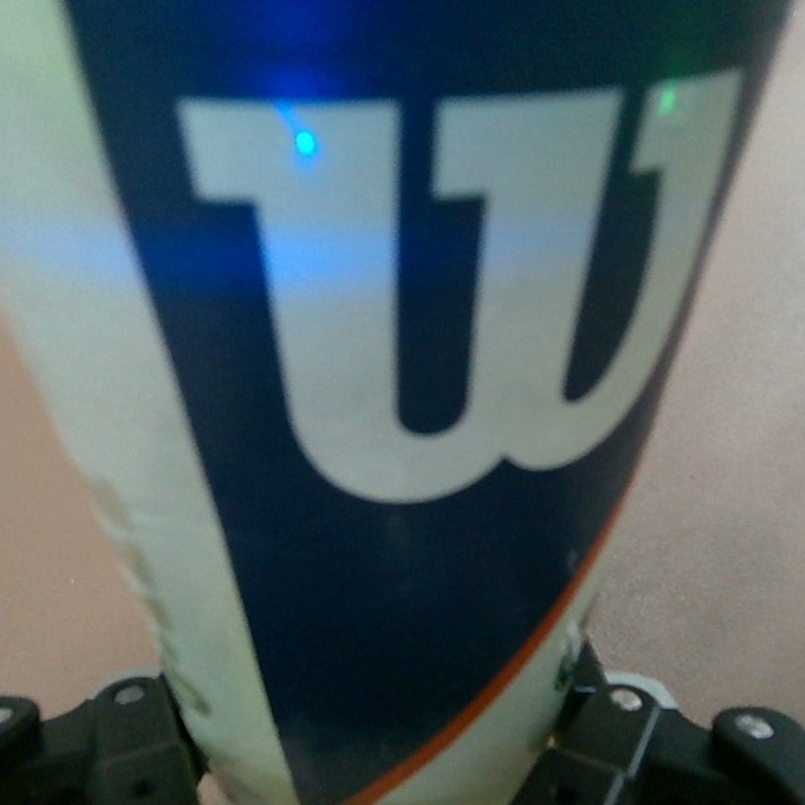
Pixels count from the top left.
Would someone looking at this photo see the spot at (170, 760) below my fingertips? Yes
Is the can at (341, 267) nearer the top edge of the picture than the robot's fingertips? Yes
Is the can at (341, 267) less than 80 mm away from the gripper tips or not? No
